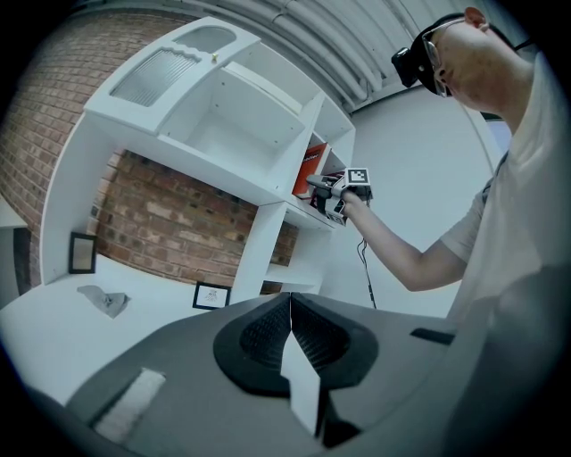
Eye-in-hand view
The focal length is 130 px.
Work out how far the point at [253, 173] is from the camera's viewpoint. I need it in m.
It's roughly 0.605 m from the lens.

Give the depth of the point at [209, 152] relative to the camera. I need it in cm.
48.7 cm or so.

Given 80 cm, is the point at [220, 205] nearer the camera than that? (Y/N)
Y

